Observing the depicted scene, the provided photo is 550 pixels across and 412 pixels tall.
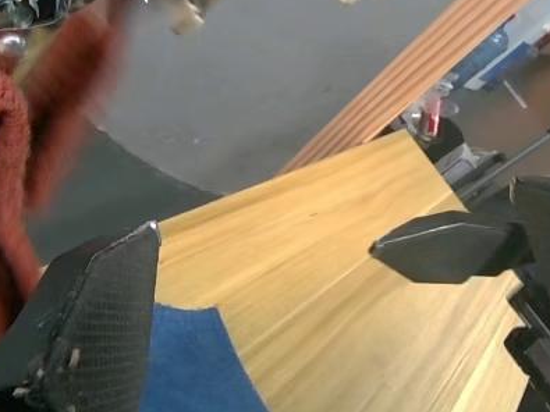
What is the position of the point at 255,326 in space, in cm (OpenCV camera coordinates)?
(-1.2, 7.9, 36.2)

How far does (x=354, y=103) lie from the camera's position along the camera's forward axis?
581 millimetres

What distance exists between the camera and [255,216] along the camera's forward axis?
0.417 m

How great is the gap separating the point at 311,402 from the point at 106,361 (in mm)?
299

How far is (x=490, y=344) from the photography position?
19.77 inches

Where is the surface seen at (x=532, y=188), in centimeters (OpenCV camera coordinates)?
(5.0, -0.3, 10.4)

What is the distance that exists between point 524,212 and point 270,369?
270 mm

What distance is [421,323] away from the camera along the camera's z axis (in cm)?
46.2

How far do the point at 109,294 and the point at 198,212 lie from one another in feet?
1.002

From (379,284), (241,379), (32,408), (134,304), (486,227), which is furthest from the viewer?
(379,284)

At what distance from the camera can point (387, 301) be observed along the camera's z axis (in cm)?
45.3

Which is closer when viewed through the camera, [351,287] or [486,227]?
[486,227]

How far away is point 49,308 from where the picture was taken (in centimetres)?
7.3

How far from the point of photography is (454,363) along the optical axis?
45.9 cm

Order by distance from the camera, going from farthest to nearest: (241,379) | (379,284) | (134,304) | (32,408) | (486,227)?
(379,284), (241,379), (486,227), (134,304), (32,408)

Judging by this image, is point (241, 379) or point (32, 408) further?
point (241, 379)

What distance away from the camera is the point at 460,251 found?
0.178 m

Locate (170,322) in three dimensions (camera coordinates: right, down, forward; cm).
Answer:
(-6.1, 6.9, 32.9)

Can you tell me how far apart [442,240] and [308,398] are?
0.216m

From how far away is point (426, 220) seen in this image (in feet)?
0.588

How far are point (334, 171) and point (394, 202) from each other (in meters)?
0.077

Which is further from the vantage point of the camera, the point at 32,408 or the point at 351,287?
the point at 351,287

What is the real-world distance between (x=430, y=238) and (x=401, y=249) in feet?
0.033
